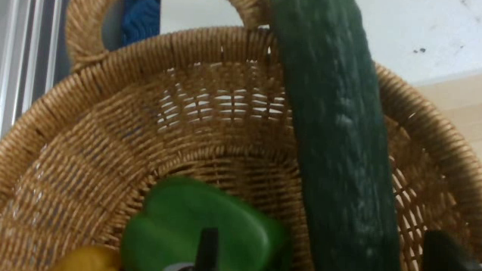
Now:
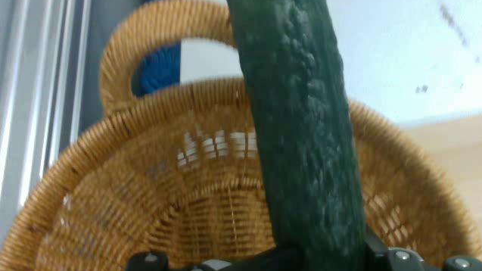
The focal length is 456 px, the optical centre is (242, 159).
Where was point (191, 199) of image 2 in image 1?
[173, 167]
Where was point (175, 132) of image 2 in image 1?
[153, 91]
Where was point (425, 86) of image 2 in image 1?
[423, 49]
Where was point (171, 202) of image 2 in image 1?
[150, 170]
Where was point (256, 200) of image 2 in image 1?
[244, 168]
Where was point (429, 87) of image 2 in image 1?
[427, 50]
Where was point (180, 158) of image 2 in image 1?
[160, 121]
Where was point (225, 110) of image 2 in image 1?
[208, 68]
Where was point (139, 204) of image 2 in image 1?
[114, 172]
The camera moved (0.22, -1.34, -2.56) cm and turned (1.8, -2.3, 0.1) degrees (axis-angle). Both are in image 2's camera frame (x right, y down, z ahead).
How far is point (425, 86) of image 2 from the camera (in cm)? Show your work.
In image 1: (423, 49)
Lens distortion: small
Corrected for the turn = (423, 49) rotated by (-1.8, 2.3, -0.1) degrees = (443, 62)
Shift in y = 62 - 86 = -24 px
Pixels from centre = 62 - 159 = -97 px
Depth = (focal length * move down - pixels from centre * move ahead) / shift = (456 * (-1.34) - (-97) * (-2.56)) / (-24) = (-611.04 - 248.32) / (-24) = -859.36 / (-24) = 35.8 cm
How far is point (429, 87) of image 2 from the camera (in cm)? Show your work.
In image 1: (427, 50)
Lens distortion: small
Corrected for the turn = (427, 50) rotated by (-1.8, 2.3, -0.1) degrees = (447, 63)
Shift in y = 63 - 87 = -24 px
Pixels from centre = 63 - 159 = -96 px
Depth = (focal length * move down - pixels from centre * move ahead) / shift = (456 * (-1.34) - (-96) * (-2.56)) / (-24) = (-611.04 - 245.76) / (-24) = -856.8 / (-24) = 35.7 cm
